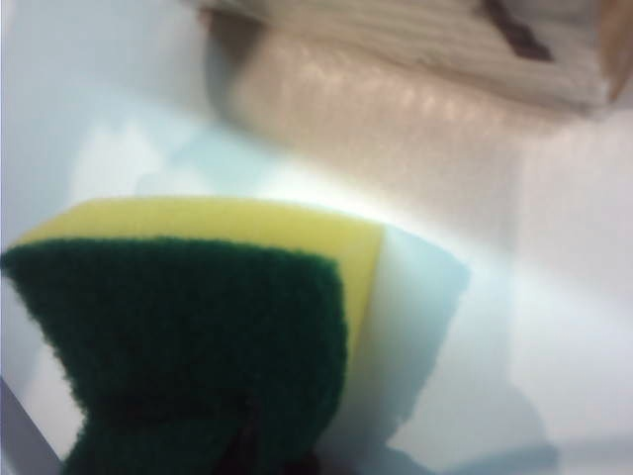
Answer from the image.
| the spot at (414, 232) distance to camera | 0.07 m |
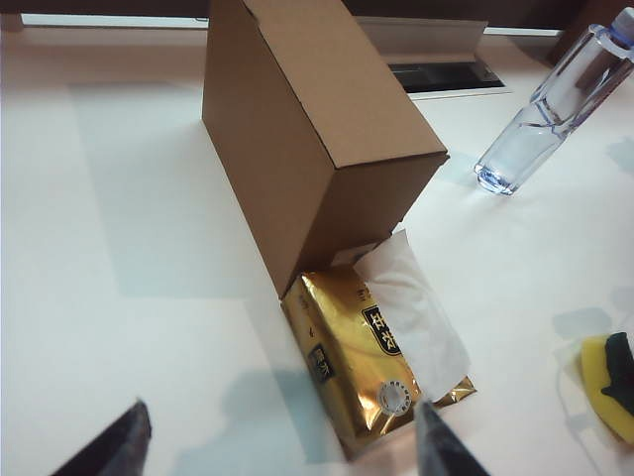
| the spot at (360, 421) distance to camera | 0.32 m |
